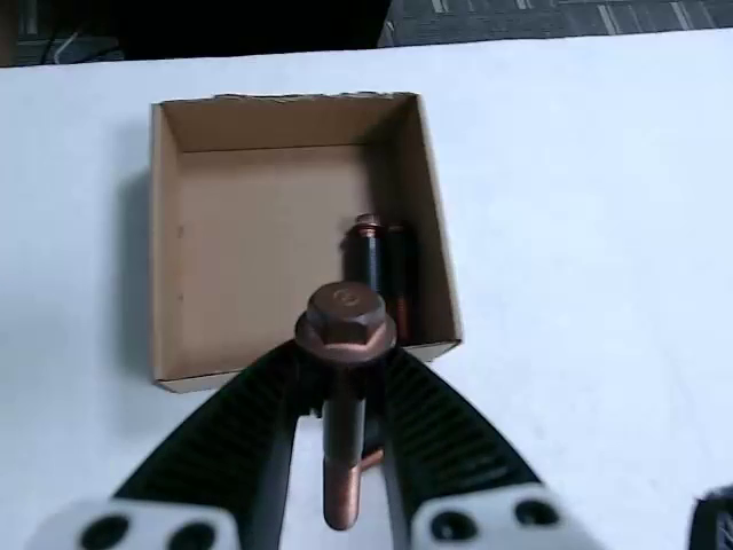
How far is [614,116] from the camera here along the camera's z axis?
40.8 centimetres

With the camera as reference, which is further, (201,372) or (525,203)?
(525,203)

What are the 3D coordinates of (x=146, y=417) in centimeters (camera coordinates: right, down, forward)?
(-12.2, 7.9, 28.6)

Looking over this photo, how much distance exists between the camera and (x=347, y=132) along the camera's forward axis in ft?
1.147

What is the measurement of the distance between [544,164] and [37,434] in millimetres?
366

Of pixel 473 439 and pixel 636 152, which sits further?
pixel 636 152

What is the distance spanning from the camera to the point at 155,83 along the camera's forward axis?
0.367 metres

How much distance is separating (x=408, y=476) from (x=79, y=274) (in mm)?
291

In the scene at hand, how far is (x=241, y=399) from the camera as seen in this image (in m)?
0.106

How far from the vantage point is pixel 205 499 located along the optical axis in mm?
79

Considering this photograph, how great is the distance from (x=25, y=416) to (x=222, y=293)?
12.1cm

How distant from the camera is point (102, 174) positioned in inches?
13.24

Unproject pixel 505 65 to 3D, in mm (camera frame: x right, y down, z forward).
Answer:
(110, -166, 411)

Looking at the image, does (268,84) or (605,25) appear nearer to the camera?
(268,84)

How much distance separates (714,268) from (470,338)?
192 mm

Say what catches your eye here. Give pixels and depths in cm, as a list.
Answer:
- copper bolt [346, 324]: 11.3 cm
- cardboard box [253, 253]: 32.6 cm

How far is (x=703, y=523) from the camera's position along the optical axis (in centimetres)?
17.2

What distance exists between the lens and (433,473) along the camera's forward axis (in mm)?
85
